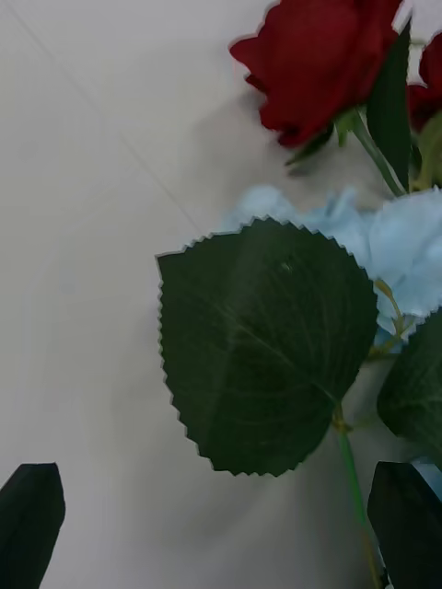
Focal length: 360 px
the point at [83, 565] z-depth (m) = 0.161
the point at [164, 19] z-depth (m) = 0.226
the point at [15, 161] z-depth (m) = 0.187
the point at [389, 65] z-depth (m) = 0.164
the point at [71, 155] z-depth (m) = 0.195
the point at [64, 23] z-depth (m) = 0.209
